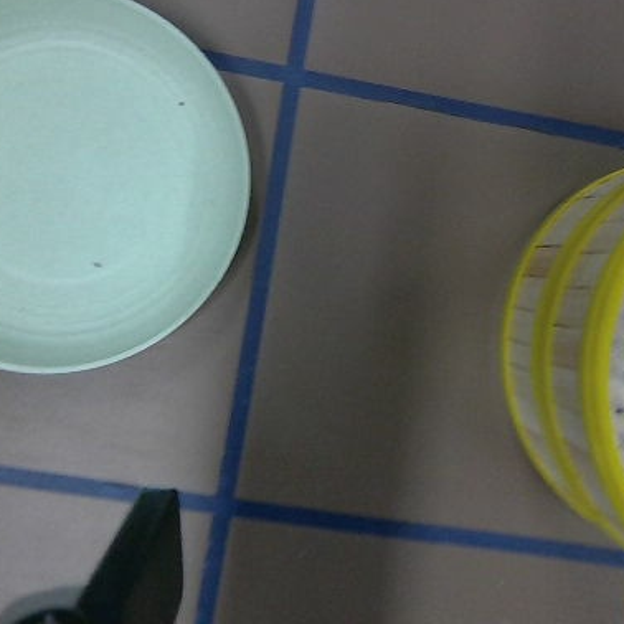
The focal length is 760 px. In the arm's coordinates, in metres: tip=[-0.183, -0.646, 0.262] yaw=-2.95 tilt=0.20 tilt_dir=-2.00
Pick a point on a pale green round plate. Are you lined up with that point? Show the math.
Pale green round plate: pixel (45, 162)
Going straight down, the gripper lands at: (317, 360)
Offset right in the picture ≈ -0.146 m
Offset up in the picture ≈ 0.109 m
Picture right, in the arm's axes = (cos(yaw), sin(yaw)) = (cos(-2.95), sin(-2.95)) = (-0.982, -0.190)
Picture up, in the arm's axes = (-sin(yaw), cos(yaw)) = (0.190, -0.982)
Move = offset right × picture right + offset up × picture up = -0.146 × (-0.982, -0.190) + 0.109 × (0.190, -0.982) = (0.164, -0.079) m
New position = tip + move = (-0.183, -0.646) + (0.164, -0.079) = (-0.019, -0.725) m
Distance to move = √(0.164² + (-0.079)²) = 0.182 m
Lined up (within 0.02 m)? 0.182 ≥ 0.02, so no
